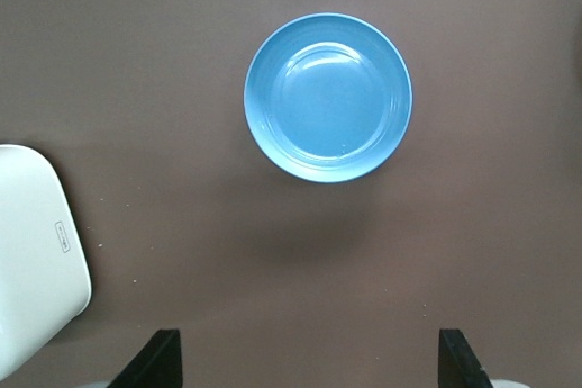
Looking through the camera, the blue plate is about five hundred thirty-three millimetres away.
In reality, the blue plate is one hundred ninety-seven millimetres wide.
